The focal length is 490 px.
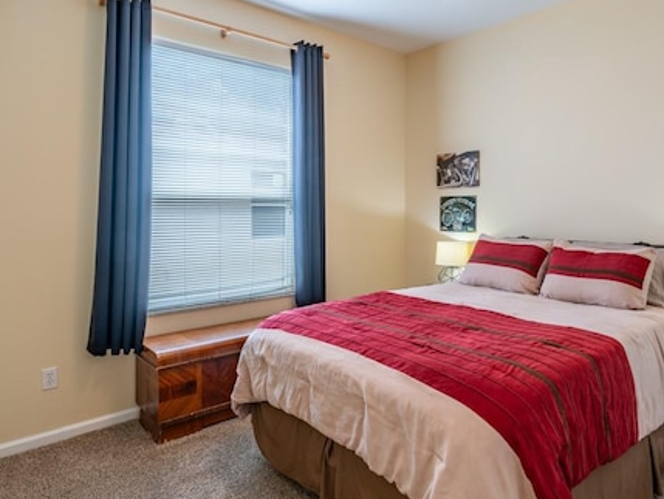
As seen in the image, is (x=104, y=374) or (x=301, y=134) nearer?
(x=104, y=374)

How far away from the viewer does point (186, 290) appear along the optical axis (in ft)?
11.2

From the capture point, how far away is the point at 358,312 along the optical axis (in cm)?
262

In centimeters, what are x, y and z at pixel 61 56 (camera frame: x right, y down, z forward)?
(-146, -105, 294)

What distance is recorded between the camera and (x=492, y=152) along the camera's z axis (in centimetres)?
382

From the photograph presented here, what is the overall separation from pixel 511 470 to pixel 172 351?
214cm

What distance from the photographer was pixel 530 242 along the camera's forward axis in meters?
3.26

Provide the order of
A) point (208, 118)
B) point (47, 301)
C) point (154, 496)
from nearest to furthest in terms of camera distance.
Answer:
point (154, 496) < point (47, 301) < point (208, 118)

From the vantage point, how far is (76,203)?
300cm

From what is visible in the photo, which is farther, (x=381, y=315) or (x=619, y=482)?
(x=381, y=315)

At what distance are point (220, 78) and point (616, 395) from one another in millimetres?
3100

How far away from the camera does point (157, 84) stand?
3.27 meters

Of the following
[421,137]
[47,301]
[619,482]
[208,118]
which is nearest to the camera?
[619,482]

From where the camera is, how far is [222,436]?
294 centimetres

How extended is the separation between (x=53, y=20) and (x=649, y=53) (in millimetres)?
3466

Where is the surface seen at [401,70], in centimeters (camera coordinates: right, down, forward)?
(67, -167, 457)

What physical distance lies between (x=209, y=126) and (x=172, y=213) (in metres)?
0.65

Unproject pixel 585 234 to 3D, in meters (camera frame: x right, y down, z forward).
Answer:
(1.78, -0.10, 3.22)

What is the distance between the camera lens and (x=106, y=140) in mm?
2955

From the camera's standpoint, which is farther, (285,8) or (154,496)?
(285,8)

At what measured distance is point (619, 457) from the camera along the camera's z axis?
1789 mm

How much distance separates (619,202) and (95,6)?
340 centimetres

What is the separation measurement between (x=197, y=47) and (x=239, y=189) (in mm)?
953
